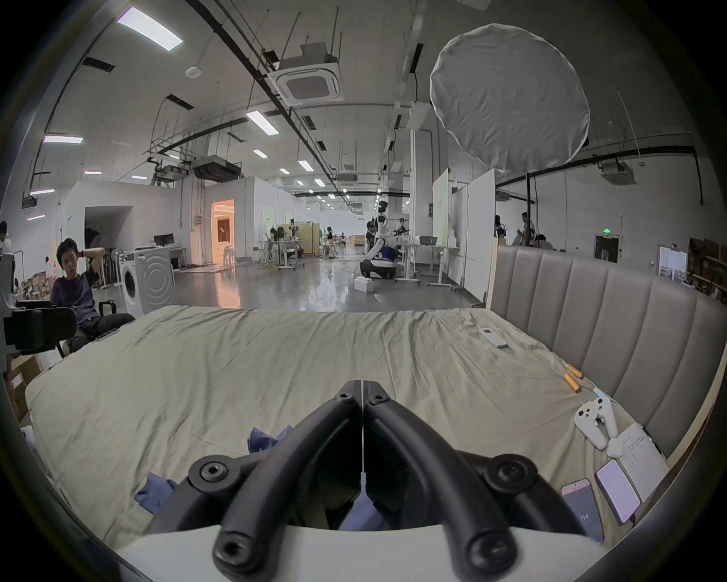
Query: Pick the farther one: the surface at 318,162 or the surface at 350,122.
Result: the surface at 318,162
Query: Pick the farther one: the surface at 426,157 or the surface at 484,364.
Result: the surface at 426,157
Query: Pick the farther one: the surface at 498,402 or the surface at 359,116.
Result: the surface at 359,116
